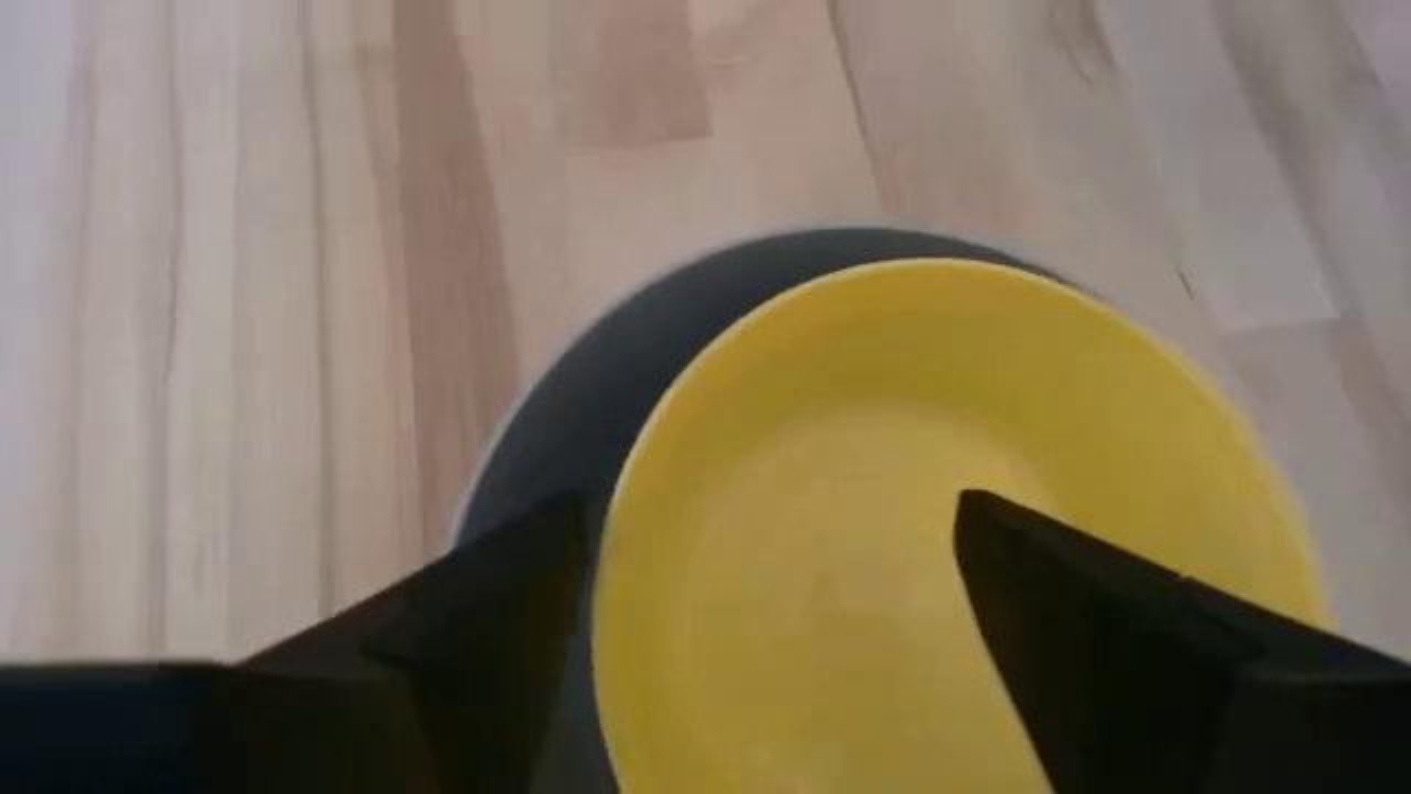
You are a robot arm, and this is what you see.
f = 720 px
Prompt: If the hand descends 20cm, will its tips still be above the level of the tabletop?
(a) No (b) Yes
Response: (a) No

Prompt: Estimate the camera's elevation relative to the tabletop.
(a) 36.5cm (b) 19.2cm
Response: (b) 19.2cm

